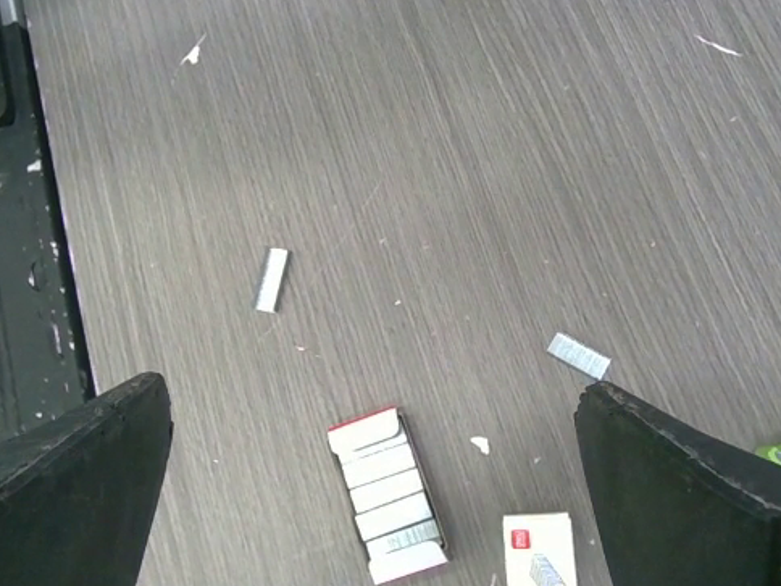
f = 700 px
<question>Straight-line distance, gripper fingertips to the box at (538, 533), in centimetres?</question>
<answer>Around 19.7cm to the box at (538, 533).</answer>
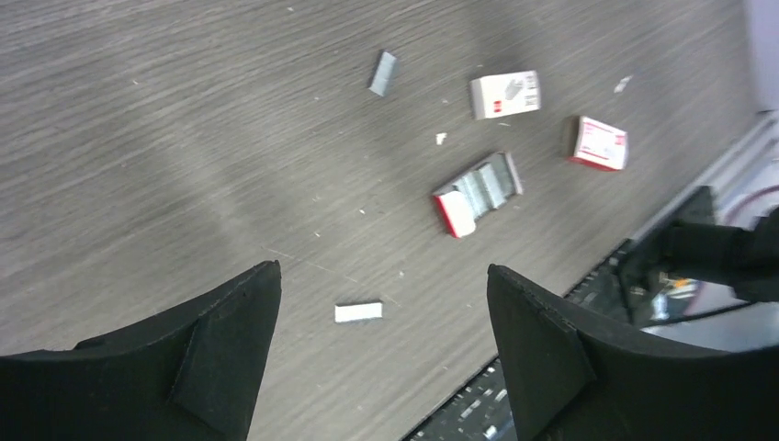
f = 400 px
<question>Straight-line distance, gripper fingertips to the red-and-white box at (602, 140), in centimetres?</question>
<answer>Around 30.4cm to the red-and-white box at (602, 140).</answer>
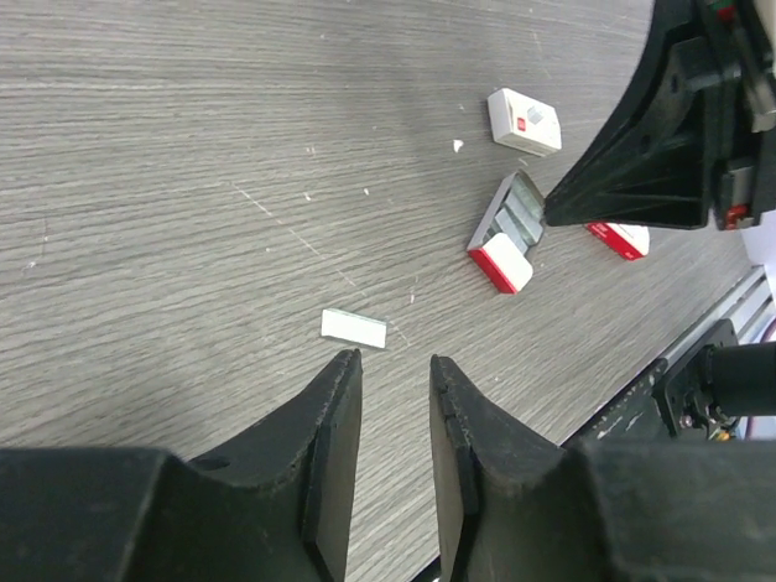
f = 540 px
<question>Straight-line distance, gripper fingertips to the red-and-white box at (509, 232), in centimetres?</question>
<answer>Around 18.0cm to the red-and-white box at (509, 232).</answer>
